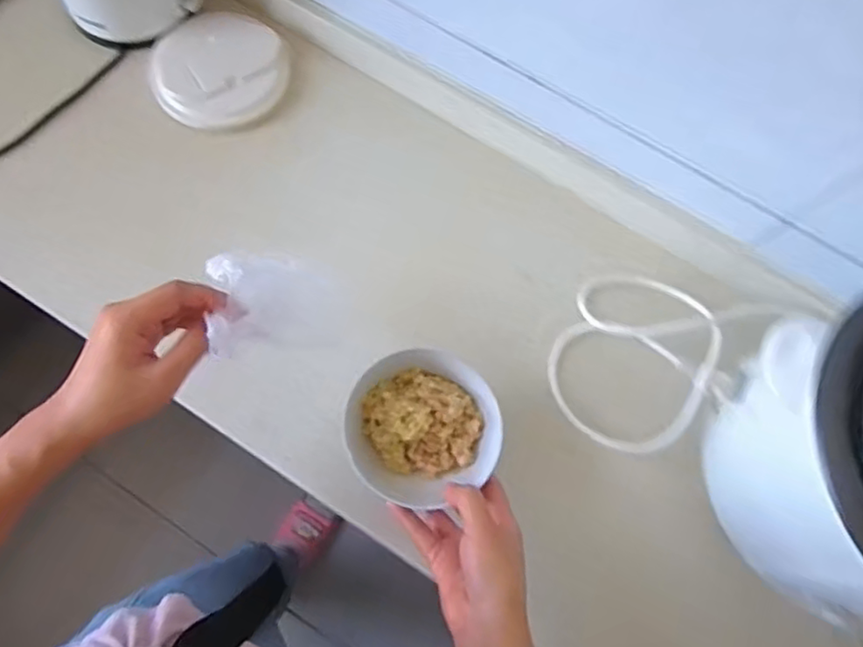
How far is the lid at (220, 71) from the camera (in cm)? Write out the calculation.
Edges: (148, 71), (291, 71)
Actual size ~ 15.7 cm
Size in the image = 291 - 148 = 143 px
Focal length ~ 640 px
Distance from the camera = focal length * actual size / size in the image = 640 * 15.7 / 143 = 70.3 cm
